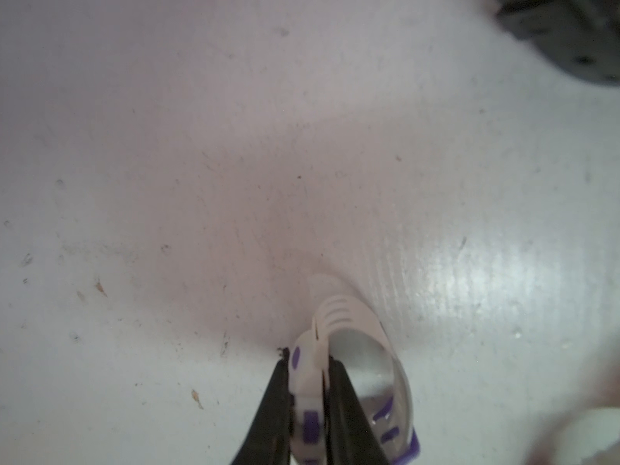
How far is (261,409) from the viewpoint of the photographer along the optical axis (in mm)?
71

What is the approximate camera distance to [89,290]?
0.112 metres

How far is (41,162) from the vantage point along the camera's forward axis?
0.096 m

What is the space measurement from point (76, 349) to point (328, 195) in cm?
14.3

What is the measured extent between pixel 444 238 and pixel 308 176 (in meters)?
0.045

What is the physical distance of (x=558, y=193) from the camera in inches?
2.81

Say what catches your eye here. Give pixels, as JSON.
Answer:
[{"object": "white-and-purple watch", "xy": [352, 334]}]

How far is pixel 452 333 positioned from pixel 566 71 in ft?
0.246

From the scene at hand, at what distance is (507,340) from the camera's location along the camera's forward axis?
88mm

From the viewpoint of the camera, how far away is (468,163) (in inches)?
2.85

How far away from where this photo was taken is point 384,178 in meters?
0.077

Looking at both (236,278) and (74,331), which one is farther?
(74,331)

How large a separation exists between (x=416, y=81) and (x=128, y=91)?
0.088 m

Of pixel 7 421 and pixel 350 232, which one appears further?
pixel 7 421

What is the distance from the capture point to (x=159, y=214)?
9.4 centimetres

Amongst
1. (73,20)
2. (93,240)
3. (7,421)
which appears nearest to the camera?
(73,20)

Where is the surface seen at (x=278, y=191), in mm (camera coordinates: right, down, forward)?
(-10, -13, 84)

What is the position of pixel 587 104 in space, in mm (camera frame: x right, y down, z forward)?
(68, -30, 64)
